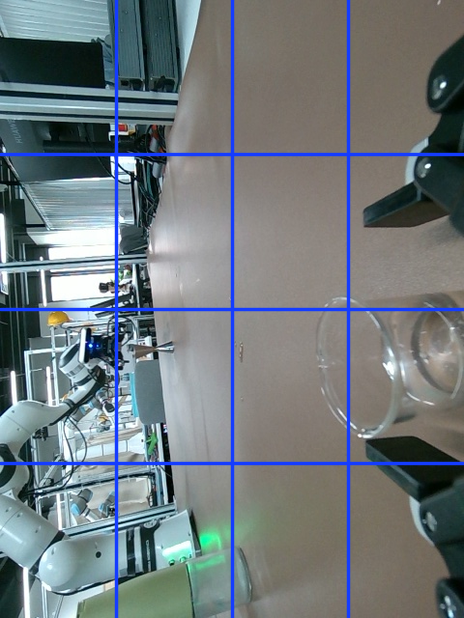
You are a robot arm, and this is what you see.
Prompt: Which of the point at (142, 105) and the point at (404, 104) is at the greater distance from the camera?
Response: point at (142, 105)

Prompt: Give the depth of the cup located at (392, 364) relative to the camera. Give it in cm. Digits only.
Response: 19.2

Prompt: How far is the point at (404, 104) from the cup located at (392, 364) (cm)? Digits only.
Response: 12.7

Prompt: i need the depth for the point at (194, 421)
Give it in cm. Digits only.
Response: 88.4

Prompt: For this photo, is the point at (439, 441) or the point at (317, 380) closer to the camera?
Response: point at (439, 441)

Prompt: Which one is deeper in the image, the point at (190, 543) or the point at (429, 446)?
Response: point at (190, 543)

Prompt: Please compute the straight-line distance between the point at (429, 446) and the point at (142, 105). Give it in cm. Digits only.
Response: 67.0

